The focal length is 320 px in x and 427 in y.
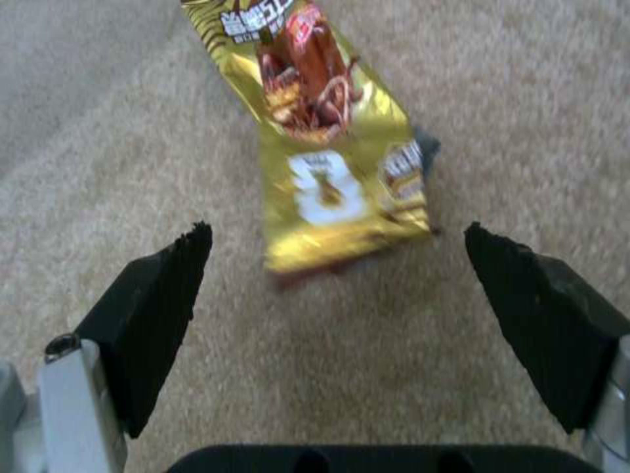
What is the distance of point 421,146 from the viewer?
14.3cm

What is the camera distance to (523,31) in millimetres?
150

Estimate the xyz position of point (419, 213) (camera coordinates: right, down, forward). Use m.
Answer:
(0.043, -0.007, 0.131)

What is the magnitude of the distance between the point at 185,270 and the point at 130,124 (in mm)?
150

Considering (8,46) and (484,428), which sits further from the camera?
(8,46)

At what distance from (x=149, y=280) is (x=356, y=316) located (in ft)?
0.251

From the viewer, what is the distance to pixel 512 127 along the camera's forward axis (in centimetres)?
13.4

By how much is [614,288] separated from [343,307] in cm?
9.3

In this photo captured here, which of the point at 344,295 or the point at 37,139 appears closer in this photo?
the point at 344,295

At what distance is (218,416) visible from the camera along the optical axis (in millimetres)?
129

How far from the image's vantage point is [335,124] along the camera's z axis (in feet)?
0.486

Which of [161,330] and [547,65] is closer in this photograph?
[161,330]

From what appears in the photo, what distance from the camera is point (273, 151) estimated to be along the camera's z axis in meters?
0.151

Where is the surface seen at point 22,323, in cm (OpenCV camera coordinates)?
(-16.5, 3.7, 17.8)

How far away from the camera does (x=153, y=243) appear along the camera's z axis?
0.169 m

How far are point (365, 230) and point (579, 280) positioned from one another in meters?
0.071

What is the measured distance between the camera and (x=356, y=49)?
177 mm
